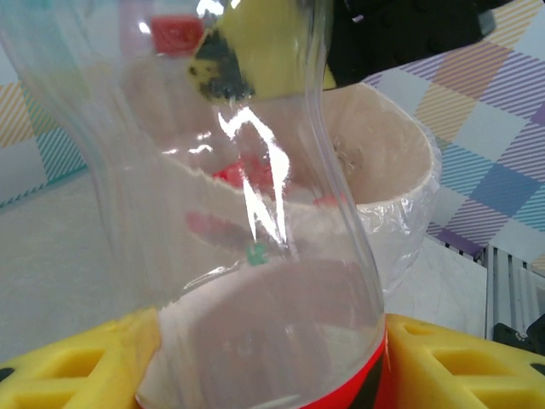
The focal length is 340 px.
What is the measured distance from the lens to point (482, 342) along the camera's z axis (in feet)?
0.233

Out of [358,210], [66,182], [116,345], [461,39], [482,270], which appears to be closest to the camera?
[116,345]

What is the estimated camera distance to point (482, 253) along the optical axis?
27.29 inches

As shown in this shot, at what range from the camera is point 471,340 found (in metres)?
0.072

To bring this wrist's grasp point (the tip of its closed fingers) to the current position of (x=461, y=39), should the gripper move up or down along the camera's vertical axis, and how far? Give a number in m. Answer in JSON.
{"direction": "up", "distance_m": 0.094}

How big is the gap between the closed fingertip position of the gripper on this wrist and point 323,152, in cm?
30.0

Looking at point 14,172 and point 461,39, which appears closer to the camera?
point 461,39

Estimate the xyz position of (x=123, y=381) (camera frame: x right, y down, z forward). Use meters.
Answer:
(-0.029, 0.035, 0.066)

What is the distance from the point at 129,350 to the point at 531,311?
2.384ft

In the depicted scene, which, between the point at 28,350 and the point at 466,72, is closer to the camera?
the point at 28,350

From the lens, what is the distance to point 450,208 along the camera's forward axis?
0.703 meters

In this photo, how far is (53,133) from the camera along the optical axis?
1.769ft

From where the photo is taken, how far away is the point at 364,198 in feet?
1.097

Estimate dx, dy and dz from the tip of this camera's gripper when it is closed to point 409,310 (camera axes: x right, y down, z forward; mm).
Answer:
(223, 130, 432)

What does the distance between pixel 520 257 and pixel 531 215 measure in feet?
0.337

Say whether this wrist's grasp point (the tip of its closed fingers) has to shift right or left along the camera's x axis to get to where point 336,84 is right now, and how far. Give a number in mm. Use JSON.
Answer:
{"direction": "right", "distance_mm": 31}

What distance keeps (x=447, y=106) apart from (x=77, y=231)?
0.670 metres

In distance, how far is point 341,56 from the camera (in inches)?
5.85

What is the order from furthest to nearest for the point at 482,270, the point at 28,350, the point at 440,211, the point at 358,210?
the point at 440,211
the point at 482,270
the point at 28,350
the point at 358,210

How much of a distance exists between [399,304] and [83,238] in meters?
0.496

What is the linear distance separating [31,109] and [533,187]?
0.858m

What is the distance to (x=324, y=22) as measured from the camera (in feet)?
0.488

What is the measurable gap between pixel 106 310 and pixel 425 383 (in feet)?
1.433

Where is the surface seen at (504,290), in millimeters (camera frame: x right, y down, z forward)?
(435, 155, 607)

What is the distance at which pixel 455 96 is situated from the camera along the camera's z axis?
0.604 meters

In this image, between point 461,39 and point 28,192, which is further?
point 28,192

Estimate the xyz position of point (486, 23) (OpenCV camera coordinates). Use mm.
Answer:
(75, -62, 113)
